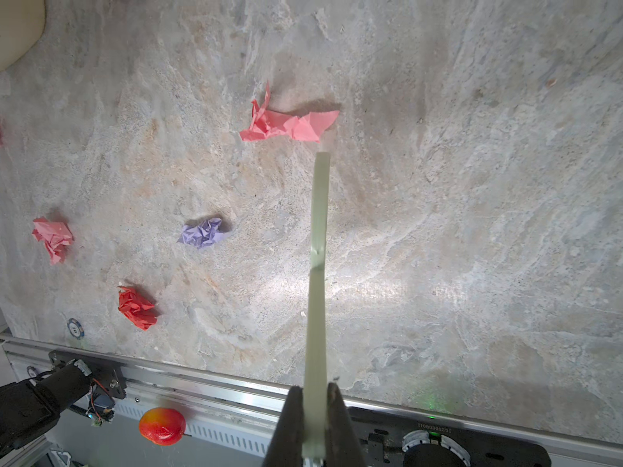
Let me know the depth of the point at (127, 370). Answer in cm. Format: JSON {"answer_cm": 44.6}
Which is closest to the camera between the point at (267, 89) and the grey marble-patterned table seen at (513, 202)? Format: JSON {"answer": "grey marble-patterned table seen at (513, 202)"}
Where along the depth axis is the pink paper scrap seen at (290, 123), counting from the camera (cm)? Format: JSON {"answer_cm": 23.6}
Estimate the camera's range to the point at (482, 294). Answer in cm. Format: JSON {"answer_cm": 23.6}
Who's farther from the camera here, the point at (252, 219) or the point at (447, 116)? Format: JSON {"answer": "point at (252, 219)"}
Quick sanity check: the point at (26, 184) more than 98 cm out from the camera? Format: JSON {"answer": false}
